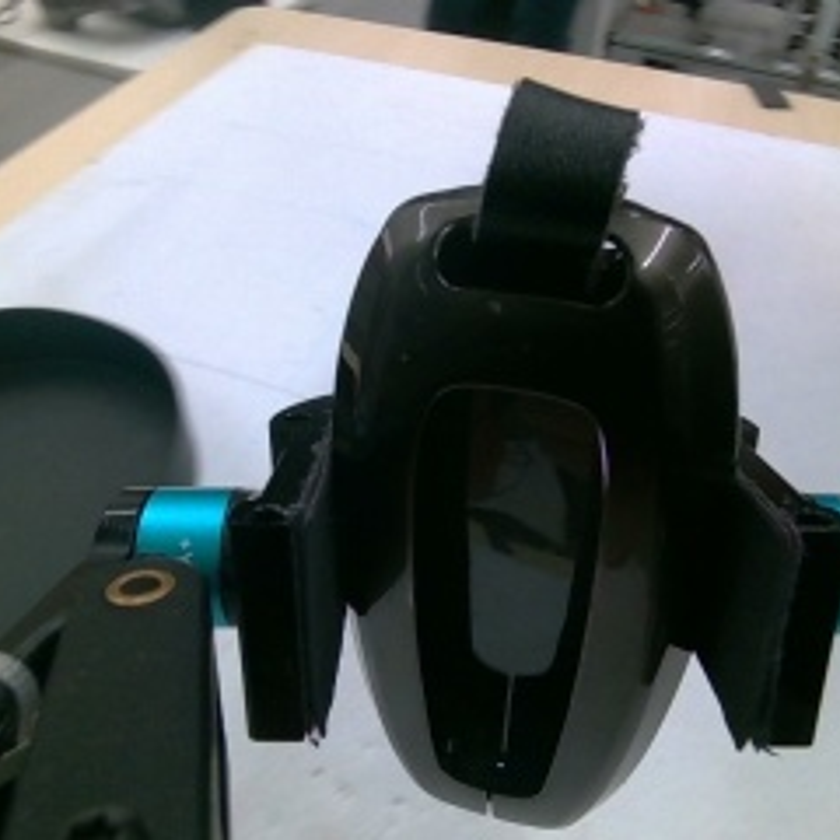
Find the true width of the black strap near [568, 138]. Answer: About 1.2 cm, judging by the image.
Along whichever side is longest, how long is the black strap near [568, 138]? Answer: Around 1.9 cm, longest side.
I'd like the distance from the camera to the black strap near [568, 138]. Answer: The camera is 7.1 cm from the black strap near [568, 138].
